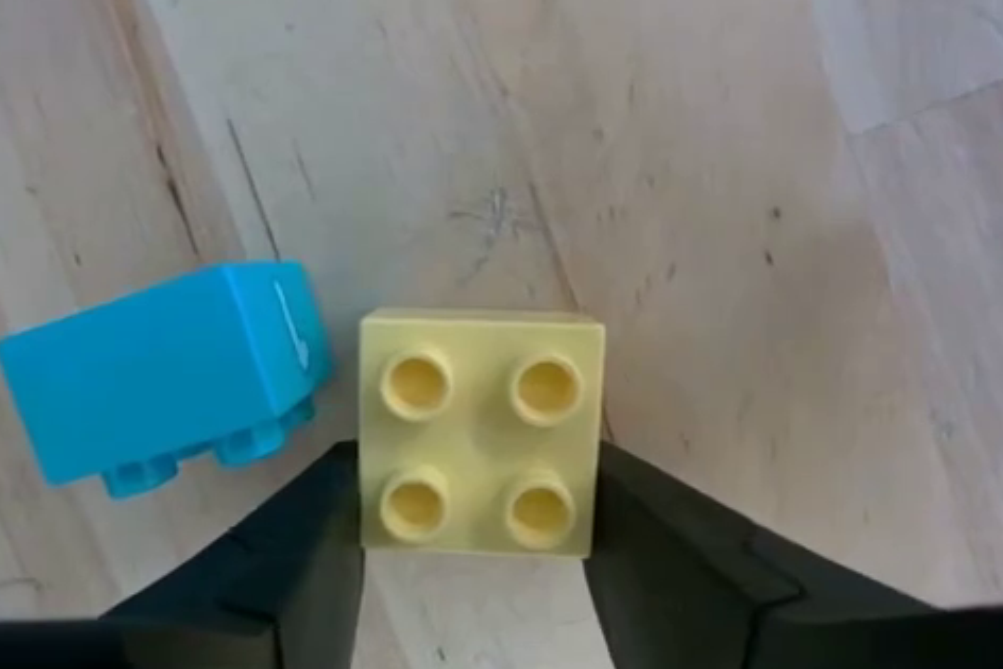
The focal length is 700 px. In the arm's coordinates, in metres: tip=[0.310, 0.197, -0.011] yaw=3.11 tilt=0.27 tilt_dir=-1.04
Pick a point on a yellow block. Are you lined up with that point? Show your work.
Yellow block: at (481, 427)
Where the gripper would land: (485, 480)
Offset right in the image ≈ 0.000 m
Offset up in the image ≈ 0.013 m
Image right, in the arm's axes = (cos(yaw), sin(yaw)) = (cos(3.11), sin(3.11)) = (-1.000, 0.032)
Image up, in the arm's axes = (-sin(yaw), cos(yaw)) = (-0.032, -1.000)
Move = offset right * image right + offset up * image up = 0.000 * (-1.000, 0.032) + 0.013 * (-0.032, -1.000) = (0.000, -0.013) m
New position = tip + move = (0.310, 0.197) + (0.000, -0.013) = (0.310, 0.184) m
Length of the move = sqrt(0.000^2 + (-0.013)^2) = 0.013 m
Lined up (within 0.02 m)? 0.013 < 0.02, so yes
